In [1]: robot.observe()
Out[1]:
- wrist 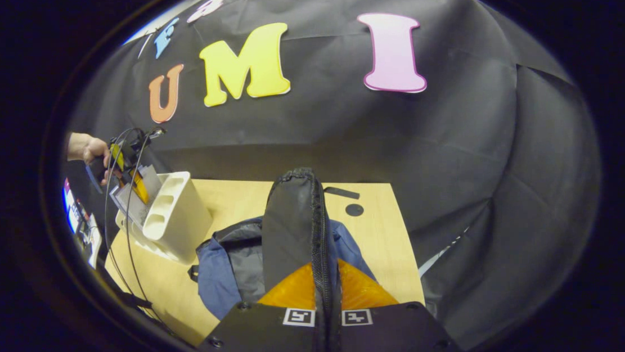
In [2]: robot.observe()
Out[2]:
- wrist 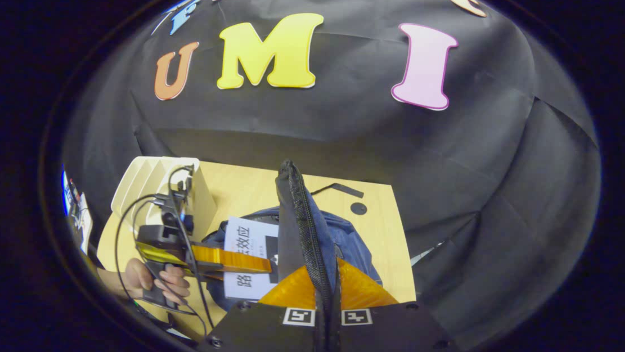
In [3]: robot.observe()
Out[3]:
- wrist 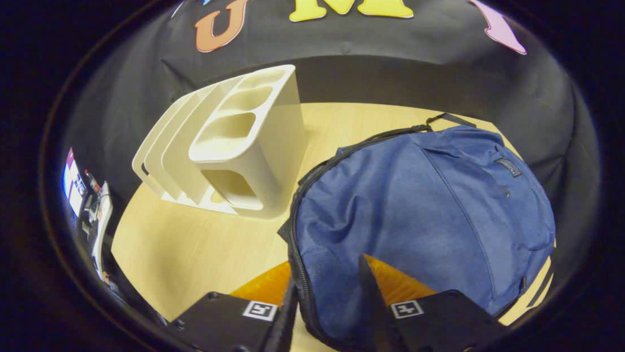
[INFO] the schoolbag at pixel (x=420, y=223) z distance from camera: 20 centimeters.
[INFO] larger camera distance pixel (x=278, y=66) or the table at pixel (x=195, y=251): Pixel (x=278, y=66).
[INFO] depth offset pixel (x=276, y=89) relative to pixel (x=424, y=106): -25 centimeters.
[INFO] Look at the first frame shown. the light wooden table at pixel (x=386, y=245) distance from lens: 41 centimeters.
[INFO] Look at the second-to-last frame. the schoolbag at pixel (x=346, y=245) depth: 40 centimeters.
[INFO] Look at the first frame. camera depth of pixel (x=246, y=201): 63 centimeters.
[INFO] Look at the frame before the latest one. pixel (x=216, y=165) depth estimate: 78 centimeters.
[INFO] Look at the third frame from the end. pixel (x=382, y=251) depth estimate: 39 centimeters.
